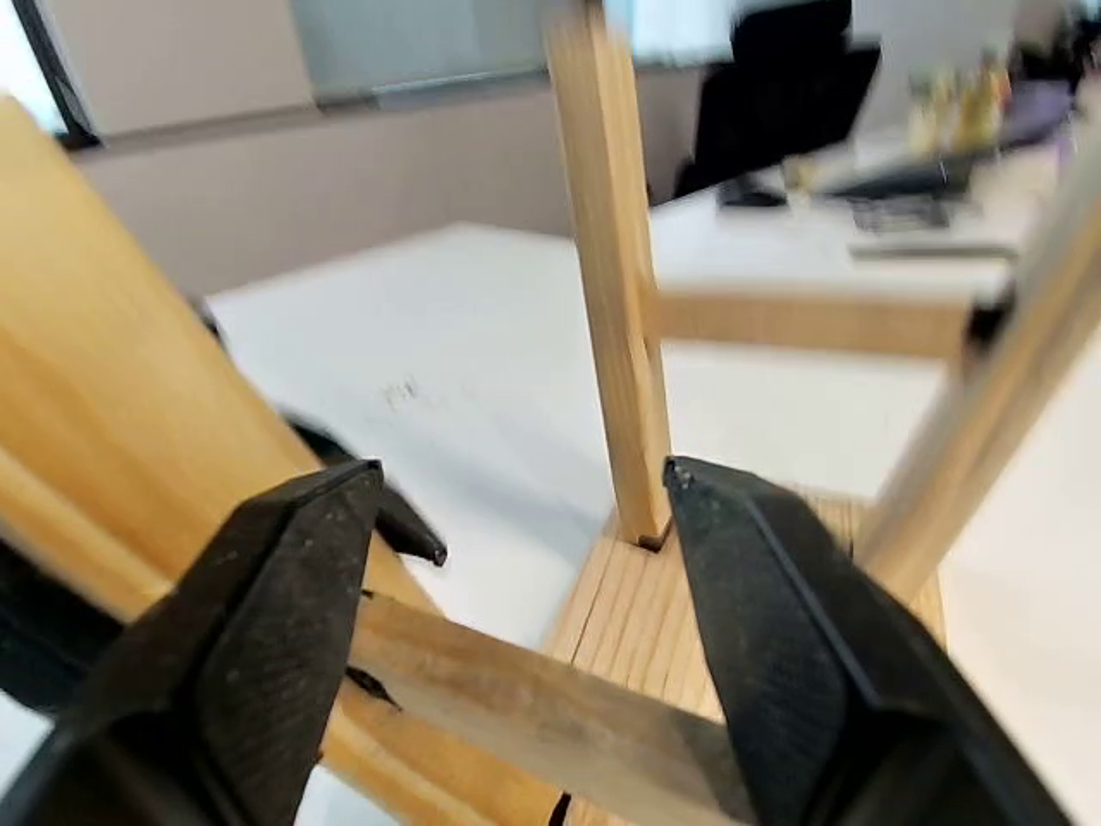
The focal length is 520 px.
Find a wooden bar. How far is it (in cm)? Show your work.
Location: (597, 215)
Edge pixels: (584, 282), (652, 271)
Apparent size = √((652 − 584)² + (282 − 271)²) = 69 px
Physical size ≈ 2.3 cm
Distance = focal length × physical size / apparent size = 520 × 2.3 / 69 = 17.3 cm
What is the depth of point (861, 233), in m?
0.56
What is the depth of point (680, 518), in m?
0.09
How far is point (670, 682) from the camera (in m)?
0.19
